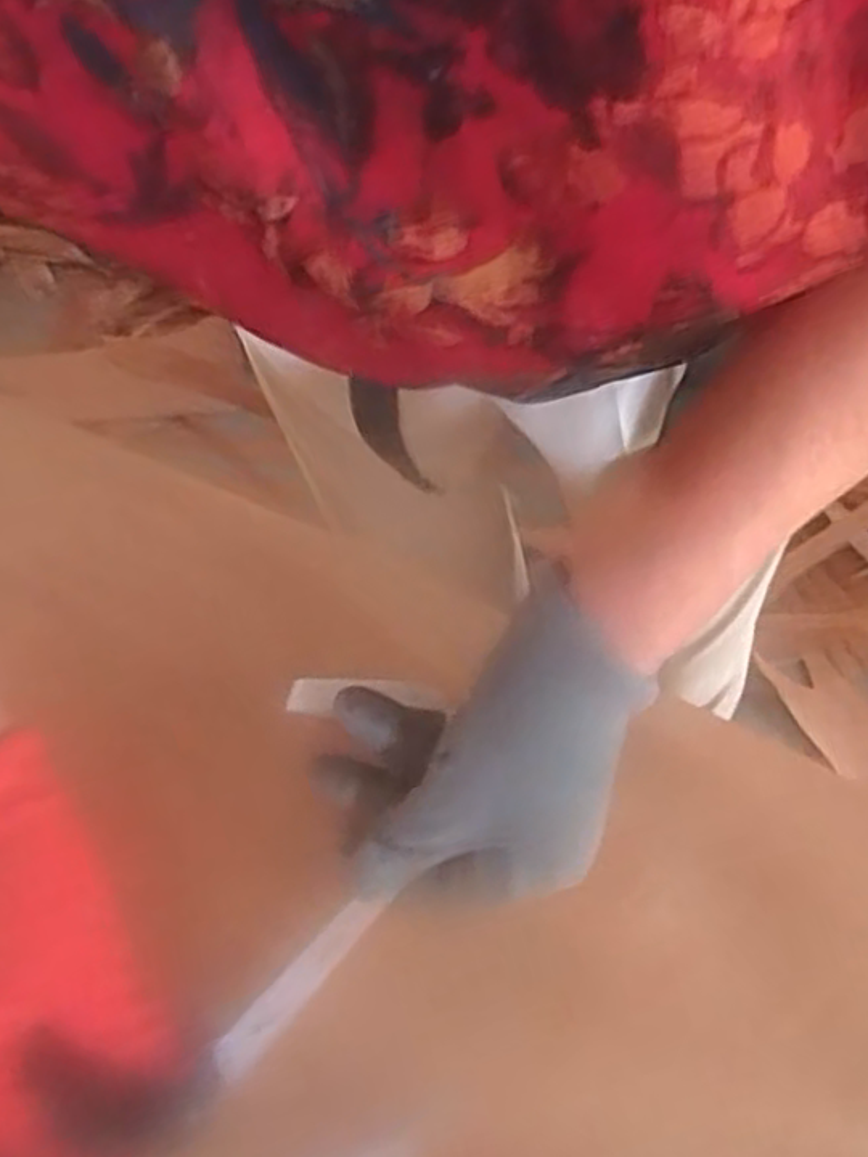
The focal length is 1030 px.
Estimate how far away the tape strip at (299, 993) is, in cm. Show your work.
Opposite edges: (375, 899), (216, 1081)
Physical span ~ 8.6 cm
Span in the image = sqrt((375 - 216)**2 + (1081 - 899)**2) = 242 px
Depth = focal length * physical span / span in the image = 1030 * 8.6 / 242 = 36.6 cm
